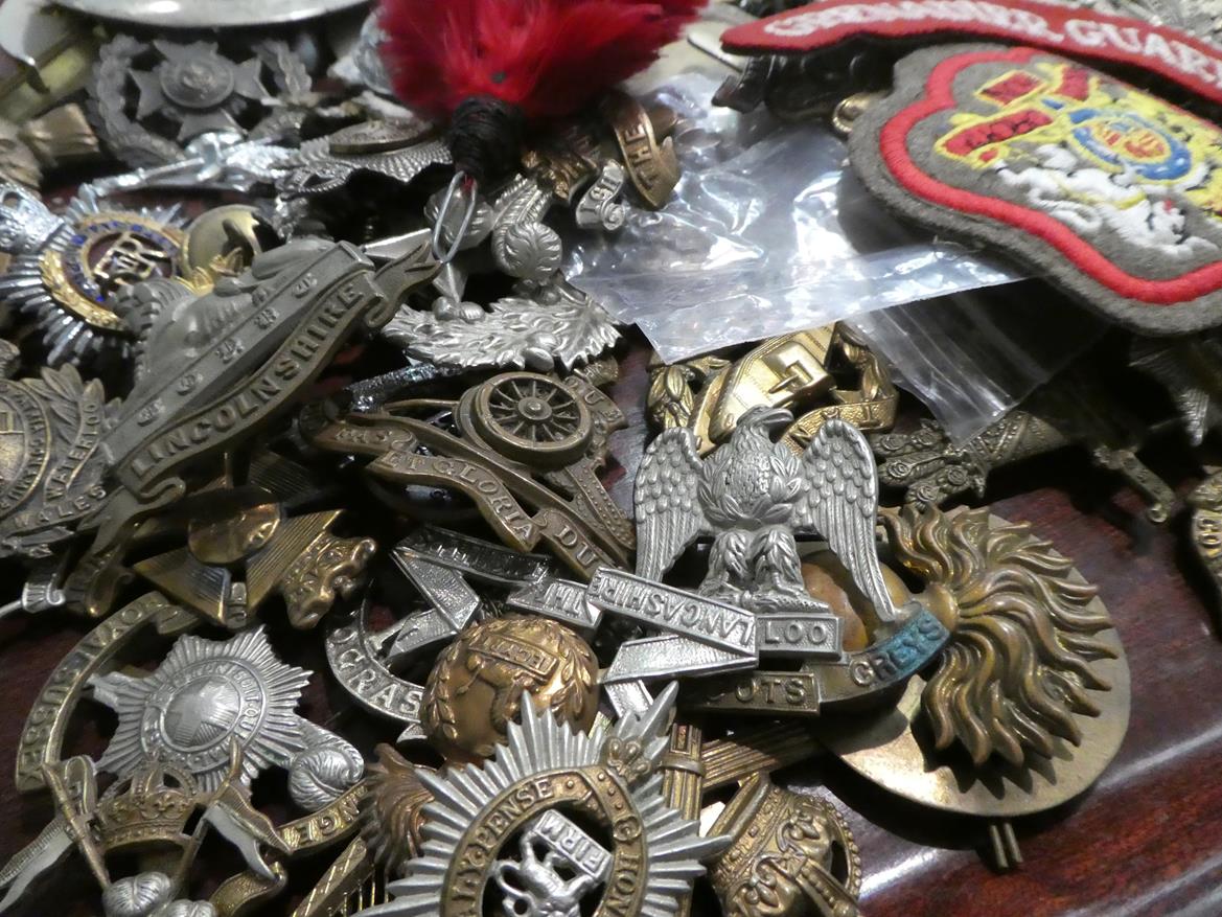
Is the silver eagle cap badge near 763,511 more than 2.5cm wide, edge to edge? Yes
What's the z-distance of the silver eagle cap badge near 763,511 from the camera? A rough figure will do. Approx. 21cm
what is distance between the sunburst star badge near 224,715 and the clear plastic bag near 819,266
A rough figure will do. Approx. 13cm
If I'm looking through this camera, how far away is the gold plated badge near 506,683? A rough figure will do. Approx. 19cm
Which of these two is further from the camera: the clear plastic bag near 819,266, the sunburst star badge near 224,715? The clear plastic bag
